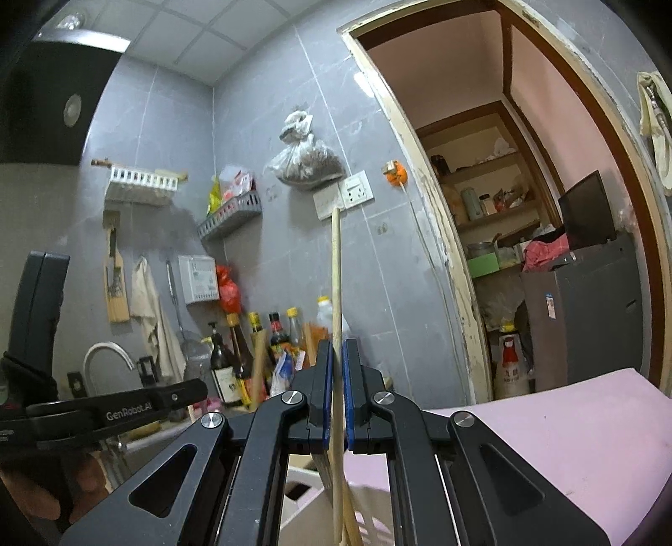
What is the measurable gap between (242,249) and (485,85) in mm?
2110

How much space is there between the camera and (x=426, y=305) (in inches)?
23.38

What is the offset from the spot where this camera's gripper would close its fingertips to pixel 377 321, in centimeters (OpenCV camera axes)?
(11.2, 6.9, 52.6)

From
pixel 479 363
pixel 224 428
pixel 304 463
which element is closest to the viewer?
pixel 224 428

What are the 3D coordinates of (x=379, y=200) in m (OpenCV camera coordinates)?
(0.120, -0.205, 0.638)

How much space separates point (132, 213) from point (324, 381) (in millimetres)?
895

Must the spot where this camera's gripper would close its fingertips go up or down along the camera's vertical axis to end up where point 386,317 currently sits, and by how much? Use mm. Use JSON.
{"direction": "down", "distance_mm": 57}

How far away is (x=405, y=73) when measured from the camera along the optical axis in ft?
4.681

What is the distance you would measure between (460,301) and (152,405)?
1.988 ft

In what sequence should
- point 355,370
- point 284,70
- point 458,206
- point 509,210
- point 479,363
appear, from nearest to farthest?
point 355,370 < point 479,363 < point 284,70 < point 509,210 < point 458,206

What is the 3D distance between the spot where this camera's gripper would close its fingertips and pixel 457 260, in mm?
528

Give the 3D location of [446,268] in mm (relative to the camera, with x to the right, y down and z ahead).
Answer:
(268, -28, 570)

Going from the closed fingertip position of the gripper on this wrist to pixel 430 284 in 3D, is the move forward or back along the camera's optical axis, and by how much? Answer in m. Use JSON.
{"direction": "forward", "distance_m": 0.459}

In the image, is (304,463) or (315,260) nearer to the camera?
(304,463)

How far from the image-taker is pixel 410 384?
2.014 feet

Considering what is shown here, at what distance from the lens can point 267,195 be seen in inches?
32.64

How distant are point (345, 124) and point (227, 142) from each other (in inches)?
23.17

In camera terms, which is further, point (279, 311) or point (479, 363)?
point (279, 311)

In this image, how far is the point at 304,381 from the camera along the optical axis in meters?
0.090

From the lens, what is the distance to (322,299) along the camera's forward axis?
659 millimetres

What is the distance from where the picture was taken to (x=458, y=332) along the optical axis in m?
0.559

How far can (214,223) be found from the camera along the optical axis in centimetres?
81.2

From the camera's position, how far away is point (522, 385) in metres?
1.132

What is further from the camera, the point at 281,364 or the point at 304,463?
the point at 281,364

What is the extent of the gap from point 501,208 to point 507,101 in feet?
2.830

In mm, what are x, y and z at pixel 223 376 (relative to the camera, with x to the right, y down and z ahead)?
(-316, 274, 658)

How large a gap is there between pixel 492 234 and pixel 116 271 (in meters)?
2.055
